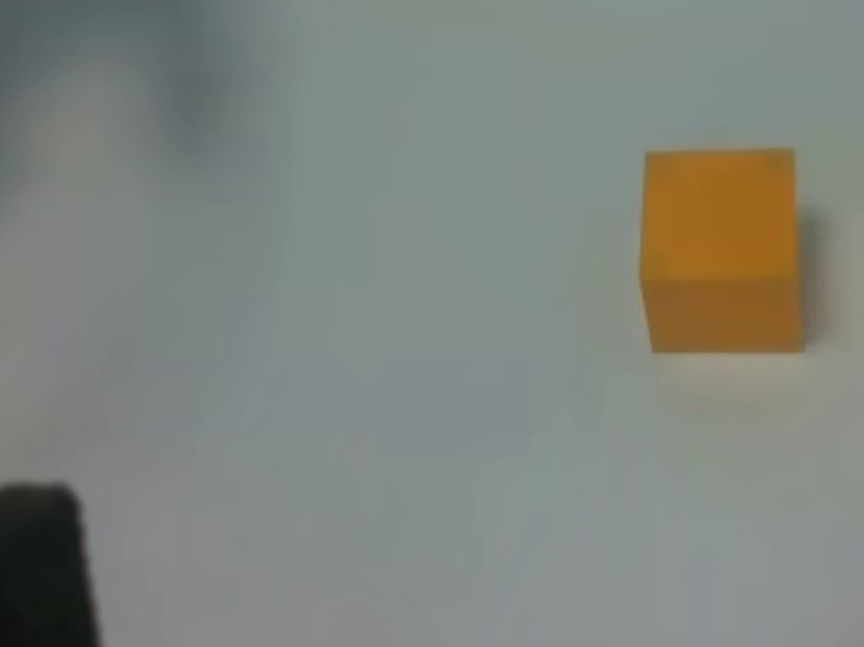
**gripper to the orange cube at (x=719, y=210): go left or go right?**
Right.

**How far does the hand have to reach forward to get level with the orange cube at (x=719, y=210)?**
25.3 cm.

